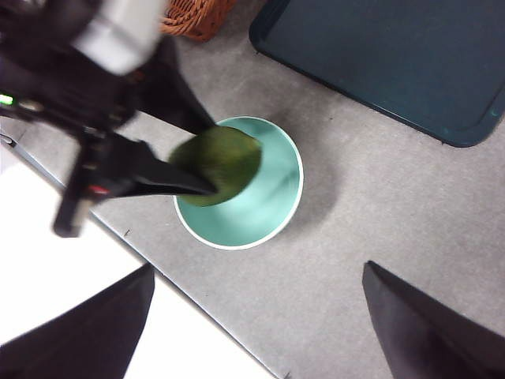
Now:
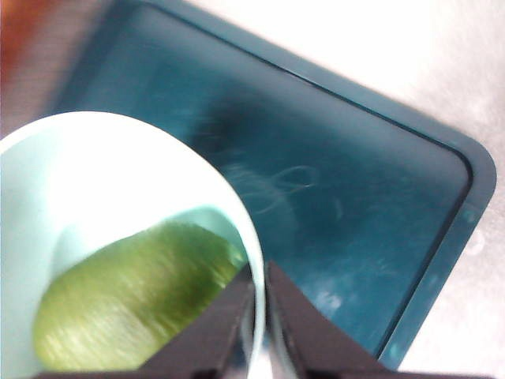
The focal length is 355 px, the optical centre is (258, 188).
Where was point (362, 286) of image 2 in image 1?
[469, 83]
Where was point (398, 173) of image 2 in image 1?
[495, 19]
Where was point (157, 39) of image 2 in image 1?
out of view
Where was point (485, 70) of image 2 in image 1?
out of view
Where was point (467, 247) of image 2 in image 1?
out of view
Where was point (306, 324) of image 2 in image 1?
on the gripper
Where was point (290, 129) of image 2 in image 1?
out of view
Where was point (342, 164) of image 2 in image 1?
[457, 16]
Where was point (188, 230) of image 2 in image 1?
out of view
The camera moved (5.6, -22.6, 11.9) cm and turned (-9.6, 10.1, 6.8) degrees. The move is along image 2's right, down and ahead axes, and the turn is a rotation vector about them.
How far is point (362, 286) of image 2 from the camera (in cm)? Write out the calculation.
In image 1: (469, 83)
Lens distortion: small
With the camera's turn undone = (469, 83) rotated by (9.6, -10.1, -6.8) degrees = (386, 5)
Disparity in y = 5 − 286 = -281 px
Pixels from centre = 5 − 188 = -183 px
Depth = (focal length × move down − pixels from centre × move ahead) ÷ disparity = (355 × (-22.6) − (-183) × 11.9) ÷ (-281) = (-8023 − (-2177.7)) ÷ (-281) = -5845.3 ÷ (-281) = 20.8 cm
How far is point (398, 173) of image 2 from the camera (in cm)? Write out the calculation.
In image 1: (495, 19)
Lens distortion: small
With the camera's turn undone = (495, 19) rotated by (9.6, -10.1, -6.8) degrees = (408, -65)
Disparity in y = -65 − 173 = -238 px
Pixels from centre = -65 − 188 = -253 px
Depth = (focal length × move down − pixels from centre × move ahead) ÷ disparity = (355 × (-22.6) − (-253) × 11.9) ÷ (-238) = (-8023 − (-3010.7)) ÷ (-238) = -5012.3 ÷ (-238) = 21.1 cm
